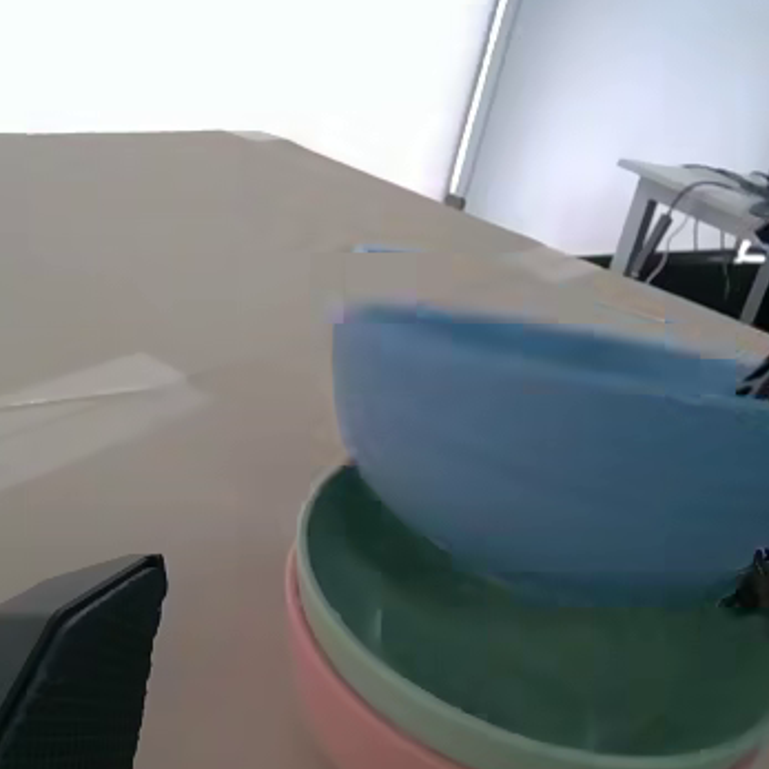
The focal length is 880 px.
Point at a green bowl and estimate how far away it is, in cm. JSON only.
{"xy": [610, 705], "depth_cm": 23.8}
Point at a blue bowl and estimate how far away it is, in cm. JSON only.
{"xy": [590, 468], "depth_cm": 18.1}
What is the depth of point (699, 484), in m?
0.181
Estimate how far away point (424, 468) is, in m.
0.197
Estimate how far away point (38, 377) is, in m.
0.397
